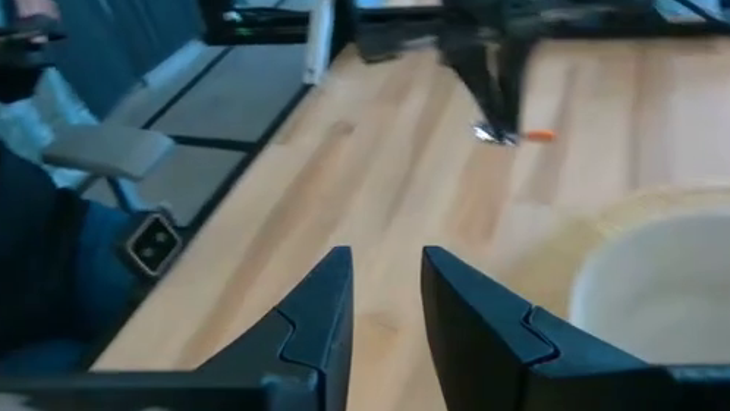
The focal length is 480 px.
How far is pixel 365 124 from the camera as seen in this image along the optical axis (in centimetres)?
53.9

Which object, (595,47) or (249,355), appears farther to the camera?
(595,47)

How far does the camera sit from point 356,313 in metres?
0.364

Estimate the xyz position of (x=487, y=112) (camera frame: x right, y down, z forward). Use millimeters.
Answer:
(87, -67, 341)

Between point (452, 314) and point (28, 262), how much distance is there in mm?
700

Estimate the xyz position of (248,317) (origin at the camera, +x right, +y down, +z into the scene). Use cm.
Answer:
(-9.3, 8.9, 38.1)

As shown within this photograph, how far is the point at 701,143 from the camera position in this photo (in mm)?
413

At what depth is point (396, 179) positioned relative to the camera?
0.461m

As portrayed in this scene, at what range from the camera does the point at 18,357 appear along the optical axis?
598mm

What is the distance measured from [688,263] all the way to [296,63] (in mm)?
547

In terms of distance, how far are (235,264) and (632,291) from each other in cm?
30.8

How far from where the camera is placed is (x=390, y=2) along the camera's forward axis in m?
0.713

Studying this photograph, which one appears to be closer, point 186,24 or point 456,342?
point 456,342

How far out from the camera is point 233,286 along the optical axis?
0.409m

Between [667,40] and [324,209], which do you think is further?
[667,40]

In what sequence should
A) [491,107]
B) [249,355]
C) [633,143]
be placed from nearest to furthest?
[249,355] → [491,107] → [633,143]

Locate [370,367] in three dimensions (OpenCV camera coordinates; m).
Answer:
(0.003, 0.111, 0.331)

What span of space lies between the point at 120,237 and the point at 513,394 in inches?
16.24

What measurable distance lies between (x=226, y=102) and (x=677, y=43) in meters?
2.204

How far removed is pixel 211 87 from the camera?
259.3 cm

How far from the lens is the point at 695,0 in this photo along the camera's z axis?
513 mm

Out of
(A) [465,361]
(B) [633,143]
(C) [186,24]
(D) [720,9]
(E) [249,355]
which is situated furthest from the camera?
(C) [186,24]

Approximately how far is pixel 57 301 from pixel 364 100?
507 mm
